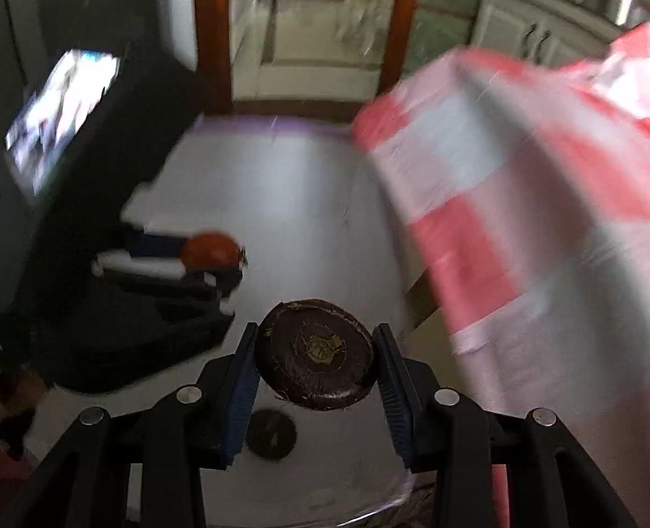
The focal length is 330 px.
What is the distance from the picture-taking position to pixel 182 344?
10.7 centimetres

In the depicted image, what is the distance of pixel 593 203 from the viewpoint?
0.315ft

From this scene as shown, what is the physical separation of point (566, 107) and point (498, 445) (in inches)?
8.09

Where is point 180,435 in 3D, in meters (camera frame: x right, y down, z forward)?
(-0.032, 0.039, 0.062)

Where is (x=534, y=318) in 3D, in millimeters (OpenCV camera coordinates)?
(84, 22, 113)

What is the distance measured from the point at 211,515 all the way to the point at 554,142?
0.319m

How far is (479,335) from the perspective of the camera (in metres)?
0.132

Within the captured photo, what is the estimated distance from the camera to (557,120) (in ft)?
0.445

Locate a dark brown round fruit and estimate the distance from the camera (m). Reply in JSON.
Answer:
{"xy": [317, 354], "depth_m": 0.108}

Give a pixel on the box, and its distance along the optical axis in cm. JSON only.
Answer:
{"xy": [272, 194], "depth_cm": 36.3}

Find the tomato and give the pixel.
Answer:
[209, 248]

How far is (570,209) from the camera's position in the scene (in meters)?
0.104

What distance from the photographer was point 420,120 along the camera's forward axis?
175 mm

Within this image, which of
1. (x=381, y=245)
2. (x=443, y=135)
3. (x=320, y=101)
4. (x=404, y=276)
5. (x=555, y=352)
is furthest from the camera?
(x=320, y=101)

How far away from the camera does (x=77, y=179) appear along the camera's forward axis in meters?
0.063

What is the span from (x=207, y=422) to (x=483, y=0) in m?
1.427

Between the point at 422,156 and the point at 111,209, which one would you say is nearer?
the point at 111,209

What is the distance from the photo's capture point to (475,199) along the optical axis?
144mm

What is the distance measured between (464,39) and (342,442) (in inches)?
61.70

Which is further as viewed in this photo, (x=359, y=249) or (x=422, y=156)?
(x=359, y=249)
